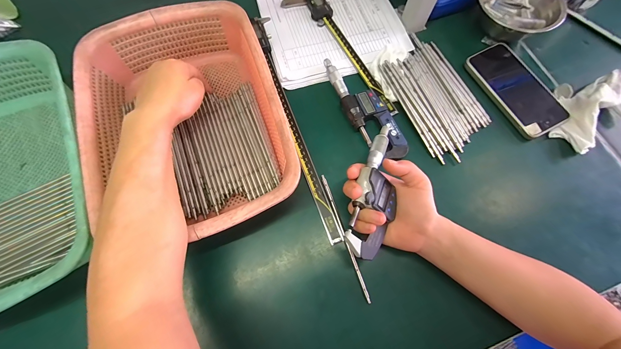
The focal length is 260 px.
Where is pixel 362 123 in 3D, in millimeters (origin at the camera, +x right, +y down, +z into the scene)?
(73, -72, 369)

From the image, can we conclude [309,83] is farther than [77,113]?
Yes

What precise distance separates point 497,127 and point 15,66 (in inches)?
25.21

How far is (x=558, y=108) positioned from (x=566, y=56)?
0.425ft

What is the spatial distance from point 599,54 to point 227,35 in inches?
23.49

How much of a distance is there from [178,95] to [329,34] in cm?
26.6

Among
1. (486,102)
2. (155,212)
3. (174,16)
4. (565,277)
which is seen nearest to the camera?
(155,212)

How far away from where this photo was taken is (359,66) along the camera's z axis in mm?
411

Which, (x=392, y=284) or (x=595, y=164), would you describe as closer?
(x=392, y=284)

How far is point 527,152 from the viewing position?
1.207ft

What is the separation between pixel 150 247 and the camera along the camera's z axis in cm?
21.1

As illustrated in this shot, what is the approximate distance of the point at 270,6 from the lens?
450mm

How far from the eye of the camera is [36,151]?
358 millimetres

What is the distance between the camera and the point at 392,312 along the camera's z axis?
0.983 ft

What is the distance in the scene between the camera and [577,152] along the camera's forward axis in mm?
360

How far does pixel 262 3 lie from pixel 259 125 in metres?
0.24

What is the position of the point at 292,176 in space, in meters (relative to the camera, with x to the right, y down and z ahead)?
(-0.019, 0.002, 0.281)

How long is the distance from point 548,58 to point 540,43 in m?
0.03

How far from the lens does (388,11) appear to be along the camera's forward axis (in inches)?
17.56

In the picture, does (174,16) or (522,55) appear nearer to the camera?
(174,16)

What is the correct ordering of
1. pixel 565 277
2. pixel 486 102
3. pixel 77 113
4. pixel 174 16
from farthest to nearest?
pixel 486 102
pixel 174 16
pixel 77 113
pixel 565 277

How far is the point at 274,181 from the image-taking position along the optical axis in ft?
1.08

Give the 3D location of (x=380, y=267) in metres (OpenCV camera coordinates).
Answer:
(0.085, 0.113, 0.318)
